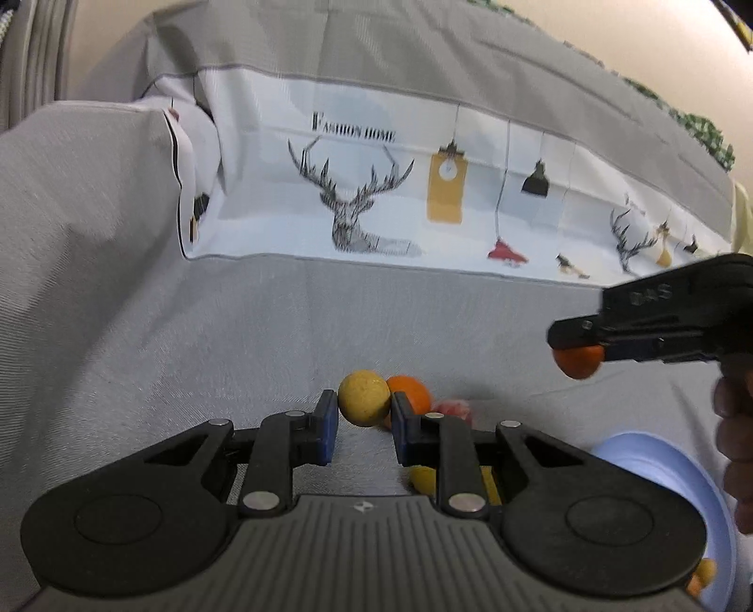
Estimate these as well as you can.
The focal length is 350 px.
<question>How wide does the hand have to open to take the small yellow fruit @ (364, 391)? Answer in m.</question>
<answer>Around 0.021 m, I'd say.</answer>
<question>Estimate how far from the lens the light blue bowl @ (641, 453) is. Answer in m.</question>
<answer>0.210 m or so.</answer>
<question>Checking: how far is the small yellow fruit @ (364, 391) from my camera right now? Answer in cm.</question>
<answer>The small yellow fruit @ (364, 391) sits about 14.0 cm away.</answer>
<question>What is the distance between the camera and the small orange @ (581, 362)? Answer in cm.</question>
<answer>The camera is 18.7 cm from the small orange @ (581, 362).</answer>
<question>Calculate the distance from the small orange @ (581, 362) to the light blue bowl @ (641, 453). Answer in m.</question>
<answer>Roughly 0.134 m in a straight line.</answer>
